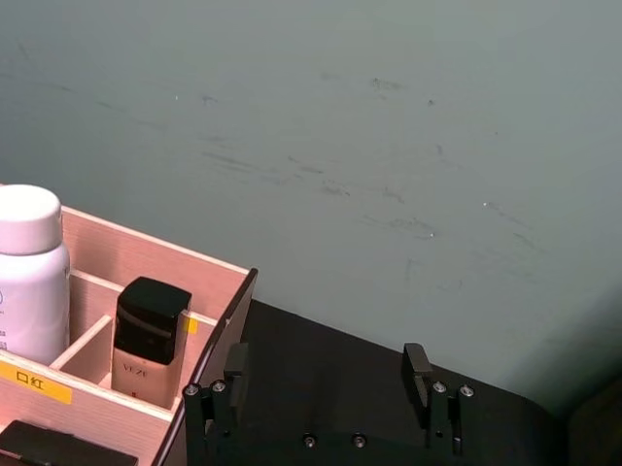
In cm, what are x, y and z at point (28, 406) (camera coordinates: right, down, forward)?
(-16.4, 10.2, 22.2)

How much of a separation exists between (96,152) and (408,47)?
1.226 ft

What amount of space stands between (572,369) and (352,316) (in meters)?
0.269

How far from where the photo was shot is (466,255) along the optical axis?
422 mm

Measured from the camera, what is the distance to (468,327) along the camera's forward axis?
45.7cm

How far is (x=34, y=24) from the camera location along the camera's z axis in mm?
412

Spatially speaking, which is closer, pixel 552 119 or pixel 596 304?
pixel 552 119

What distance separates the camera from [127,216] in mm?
490

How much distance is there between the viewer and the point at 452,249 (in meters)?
0.422

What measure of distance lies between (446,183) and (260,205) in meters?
0.206

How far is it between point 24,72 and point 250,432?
1.526ft

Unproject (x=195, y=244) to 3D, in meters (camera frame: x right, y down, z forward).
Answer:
(-0.143, 0.014, 0.486)

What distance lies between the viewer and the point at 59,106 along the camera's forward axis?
44.5 cm

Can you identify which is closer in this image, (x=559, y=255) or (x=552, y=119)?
(x=552, y=119)

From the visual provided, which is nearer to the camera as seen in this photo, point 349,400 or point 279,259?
point 349,400

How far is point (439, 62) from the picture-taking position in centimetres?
35.1

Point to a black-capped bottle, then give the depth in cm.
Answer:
(147,340), 22.9 cm

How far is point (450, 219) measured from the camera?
0.409 metres

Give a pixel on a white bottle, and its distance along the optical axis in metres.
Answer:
(29,273), 0.203 metres
